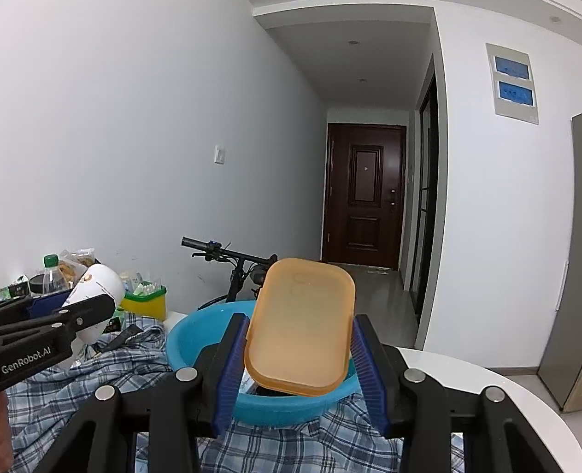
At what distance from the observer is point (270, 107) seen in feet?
6.884

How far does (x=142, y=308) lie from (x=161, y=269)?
1.970ft

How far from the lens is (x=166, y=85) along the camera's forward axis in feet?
3.365

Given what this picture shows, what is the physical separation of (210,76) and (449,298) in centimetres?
183.5

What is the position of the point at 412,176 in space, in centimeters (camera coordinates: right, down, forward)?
(153.8, -77.8, 333.1)

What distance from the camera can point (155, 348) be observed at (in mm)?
526

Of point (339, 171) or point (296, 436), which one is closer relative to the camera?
point (296, 436)

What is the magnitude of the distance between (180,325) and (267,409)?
0.810ft

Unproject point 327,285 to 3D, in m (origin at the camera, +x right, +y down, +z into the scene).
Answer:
(0.016, 0.021, 0.120)

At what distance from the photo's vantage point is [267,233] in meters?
2.314

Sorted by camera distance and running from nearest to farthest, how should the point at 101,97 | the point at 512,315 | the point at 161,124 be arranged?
the point at 101,97, the point at 161,124, the point at 512,315

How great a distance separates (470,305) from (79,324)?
5.872 feet

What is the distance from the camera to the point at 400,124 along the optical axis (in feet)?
12.465

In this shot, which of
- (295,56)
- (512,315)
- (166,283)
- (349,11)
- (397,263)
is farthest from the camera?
(397,263)

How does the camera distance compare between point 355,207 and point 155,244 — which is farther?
point 355,207

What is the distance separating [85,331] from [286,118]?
102.96 inches

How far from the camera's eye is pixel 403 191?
3944 mm

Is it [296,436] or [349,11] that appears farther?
[349,11]

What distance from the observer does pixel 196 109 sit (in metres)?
1.262

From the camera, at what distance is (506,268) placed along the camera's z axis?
4.291ft

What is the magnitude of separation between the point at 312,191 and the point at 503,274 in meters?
2.590

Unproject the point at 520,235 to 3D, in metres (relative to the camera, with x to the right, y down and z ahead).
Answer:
(1.335, -0.022, 1.254)

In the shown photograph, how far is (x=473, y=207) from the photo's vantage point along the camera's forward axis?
1.347 meters
